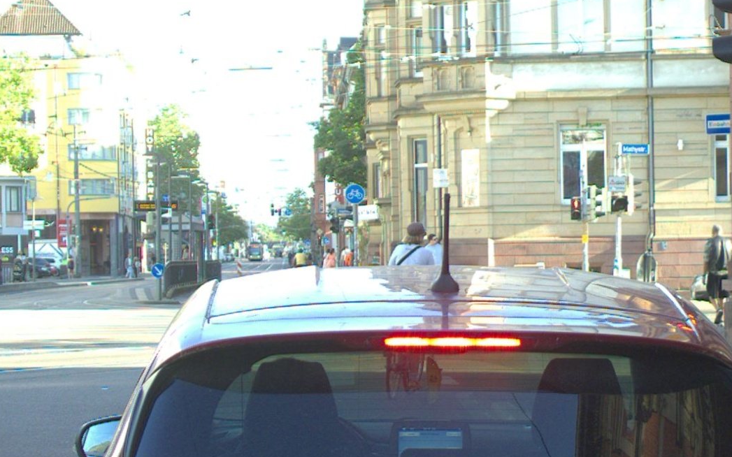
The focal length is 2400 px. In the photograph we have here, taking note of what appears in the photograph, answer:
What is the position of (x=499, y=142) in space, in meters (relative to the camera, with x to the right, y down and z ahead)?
(3.52, -2.24, 63.07)

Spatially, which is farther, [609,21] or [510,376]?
[609,21]

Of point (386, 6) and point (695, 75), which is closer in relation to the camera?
point (695, 75)

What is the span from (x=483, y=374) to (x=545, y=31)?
5870 cm

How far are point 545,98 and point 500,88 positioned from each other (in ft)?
4.37

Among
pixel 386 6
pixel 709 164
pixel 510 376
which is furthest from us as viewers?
pixel 386 6

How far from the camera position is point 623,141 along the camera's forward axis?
62703 millimetres

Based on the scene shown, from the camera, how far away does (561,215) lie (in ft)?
206

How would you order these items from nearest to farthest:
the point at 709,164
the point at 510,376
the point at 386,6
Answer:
the point at 510,376, the point at 709,164, the point at 386,6

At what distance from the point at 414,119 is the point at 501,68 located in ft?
50.6

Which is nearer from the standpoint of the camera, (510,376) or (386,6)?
(510,376)

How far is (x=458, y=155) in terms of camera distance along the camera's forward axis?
68248 mm

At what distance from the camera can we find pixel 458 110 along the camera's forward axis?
63.6 meters

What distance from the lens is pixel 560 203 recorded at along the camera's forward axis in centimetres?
6270

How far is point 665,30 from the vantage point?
205 ft

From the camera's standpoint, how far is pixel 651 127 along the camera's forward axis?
6243 cm

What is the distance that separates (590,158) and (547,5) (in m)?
7.02

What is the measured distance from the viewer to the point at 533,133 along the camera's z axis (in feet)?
206

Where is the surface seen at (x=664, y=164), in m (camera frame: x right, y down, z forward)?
(7.79, -1.65, 62.35)

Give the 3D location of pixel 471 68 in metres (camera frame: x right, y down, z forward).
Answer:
(2.77, -4.18, 63.16)

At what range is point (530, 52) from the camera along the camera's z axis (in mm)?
62666

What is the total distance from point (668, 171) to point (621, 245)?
7.50 feet

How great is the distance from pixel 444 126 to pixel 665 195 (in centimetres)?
917
